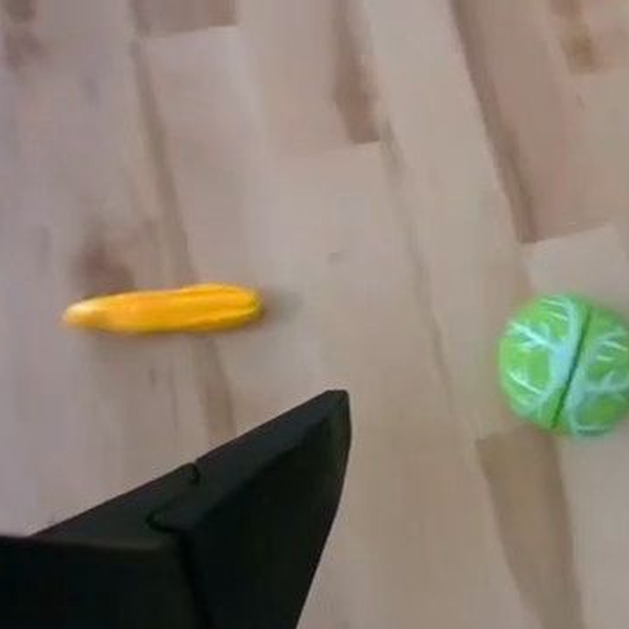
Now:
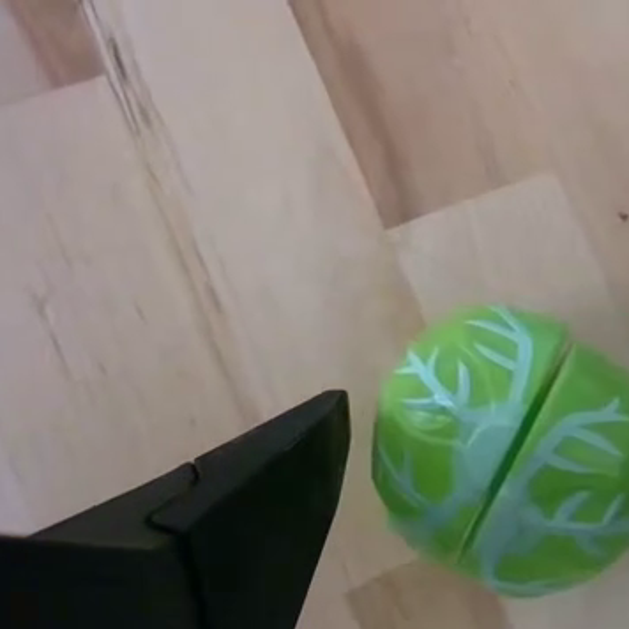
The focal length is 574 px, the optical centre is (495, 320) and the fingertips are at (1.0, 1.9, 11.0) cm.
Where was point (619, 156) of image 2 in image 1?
out of view
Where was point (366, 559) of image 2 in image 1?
[487, 423]
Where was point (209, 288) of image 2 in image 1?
[420, 264]
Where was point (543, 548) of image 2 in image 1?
[599, 402]
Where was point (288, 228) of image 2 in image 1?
[467, 237]
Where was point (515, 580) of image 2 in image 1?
[586, 423]
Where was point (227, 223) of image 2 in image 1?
[433, 229]
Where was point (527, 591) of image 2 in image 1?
[593, 429]
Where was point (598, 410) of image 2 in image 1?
[613, 331]
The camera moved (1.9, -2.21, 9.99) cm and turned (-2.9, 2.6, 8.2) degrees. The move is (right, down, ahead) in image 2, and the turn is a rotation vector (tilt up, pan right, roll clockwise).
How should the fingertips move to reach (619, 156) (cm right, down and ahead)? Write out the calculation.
Same point in image 1: out of view, so can't triangulate
Depth ≈ 14.4 cm
Right of the camera = (x - centre x) · depth / focal length = (619 - 495) · 14.4 / 574 = 3.1 cm
Down from the camera = (y - centre y) · depth / focal length = (156 - 320) · 14.4 / 574 = -4.1 cm
Offset = (right, down, depth) - fingertips = (3.1, -4.1, 14.4) - (1.0, 1.9, 11.0) = (2.1, -6.0, 3.4) cm
Between the fingers? no
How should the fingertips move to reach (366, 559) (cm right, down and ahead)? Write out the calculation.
Same point in image 1: (487, 423)
Lens distortion: small
Corrected for the turn = (487, 423) rotated by (2.9, -2.6, -8.2) degrees = (474, 395)
Disparity in y = 395 - 559 = -164 px
Pixels from centre = 395 - 320 = 75 px
Depth = (focal length · move down - pixels from centre · move ahead) / disparity = (574 · (-2.21) - 75 · 9.99) / (-164) = (-1268.54 - 749.25) / (-164) = -2017.79 / (-164) = 12.3 cm
Right of the camera = (x - centre x) · depth / focal length = (366 - 495) · 12.3 / 574 = -2.8 cm
Down from the camera = (y - centre y) · depth / focal length = (559 - 320) · 12.3 / 574 = 5.1 cm
Offset = (right, down, depth) - fingertips = (-2.8, 5.1, 12.3) - (1.0, 1.9, 11.0) = (-3.8, 3.2, 1.3) cm
Between the fingers? no
